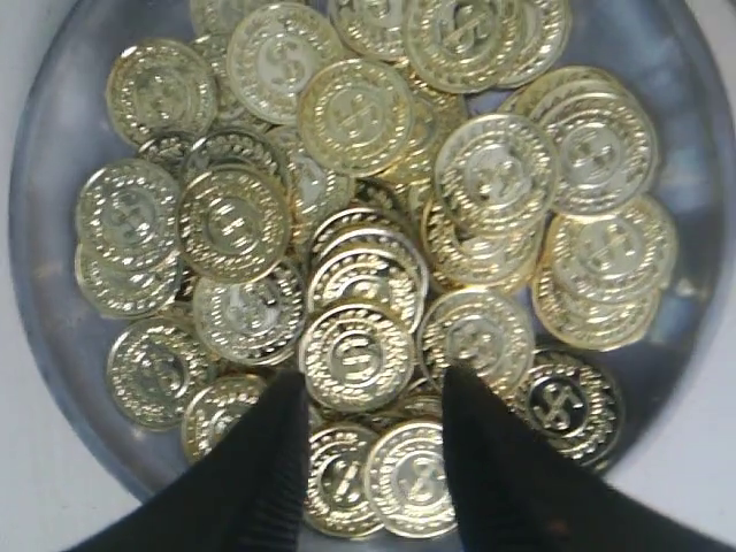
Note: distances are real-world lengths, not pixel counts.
How far is the spot at (92, 308) from the spot at (122, 200)? Round it. Write numbers in words. three centimetres
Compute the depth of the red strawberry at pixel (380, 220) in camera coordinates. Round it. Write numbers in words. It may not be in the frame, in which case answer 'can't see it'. can't see it
Find the plate and give the pixel. It may not be in the frame, in which case answer 'can't see it'. (46, 289)
